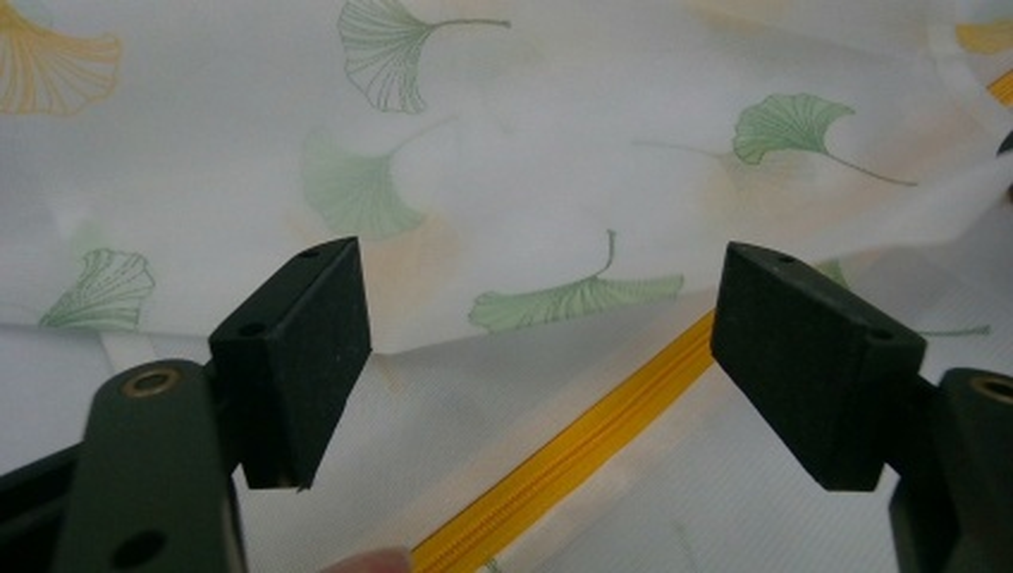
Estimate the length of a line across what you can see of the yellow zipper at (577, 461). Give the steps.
Actual span: about 1.2 cm
Edge pixels: (557, 435), (590, 476)
Span in the image = sqrt((590 - 557)^2 + (476 - 435)^2) = 53 px
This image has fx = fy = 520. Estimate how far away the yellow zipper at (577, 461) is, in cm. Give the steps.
Depth = focal length * actual span / span in the image = 520 * 1.2 / 53 = 11.8 cm
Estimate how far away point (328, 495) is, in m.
0.12
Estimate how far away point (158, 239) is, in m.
0.16
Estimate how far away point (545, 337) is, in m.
0.14
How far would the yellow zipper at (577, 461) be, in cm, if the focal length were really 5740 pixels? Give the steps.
Depth = focal length * actual span / span in the image = 5740 * 1.2 / 53 = 130.0 cm
